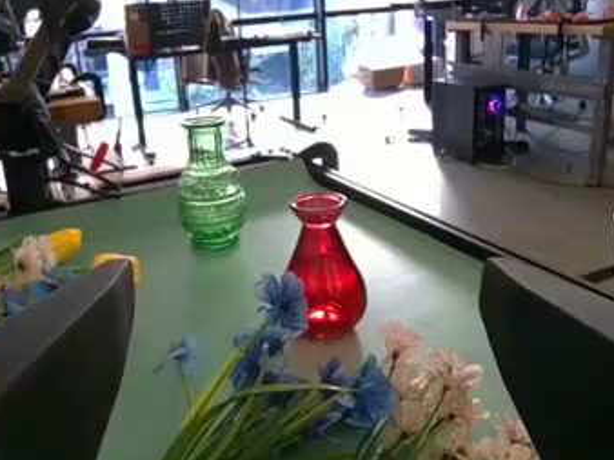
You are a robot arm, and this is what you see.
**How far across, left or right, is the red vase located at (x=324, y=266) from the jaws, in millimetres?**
It comes to 32 millimetres to the right.

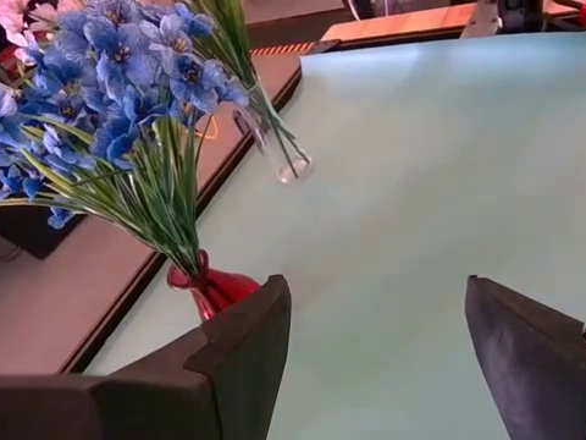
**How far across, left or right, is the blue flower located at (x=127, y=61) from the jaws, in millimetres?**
It comes to 119 millimetres to the left.

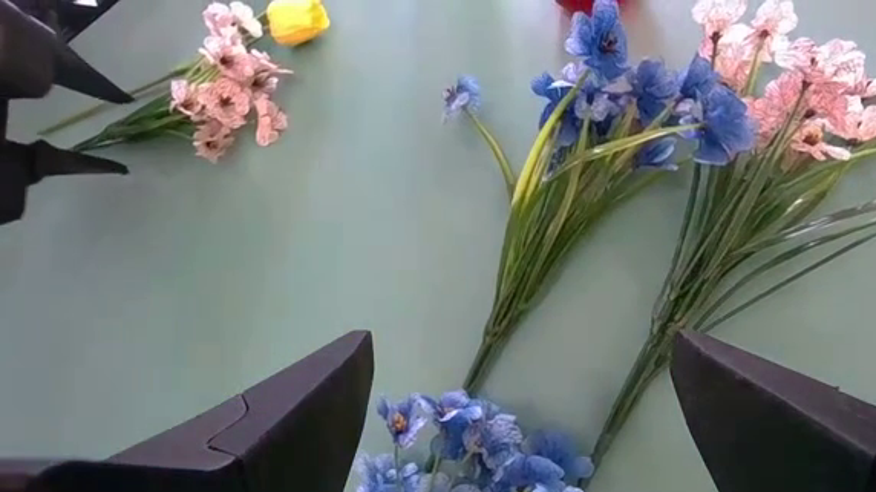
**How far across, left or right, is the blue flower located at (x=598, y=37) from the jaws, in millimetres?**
It comes to 32 millimetres to the right.

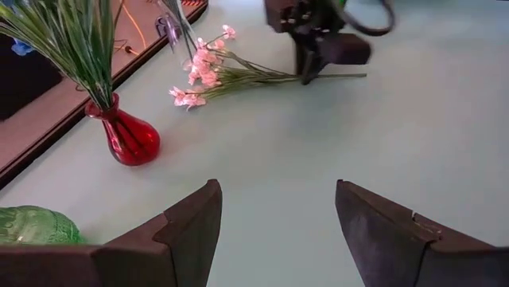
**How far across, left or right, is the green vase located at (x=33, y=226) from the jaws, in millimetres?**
It comes to 231 millimetres to the left.

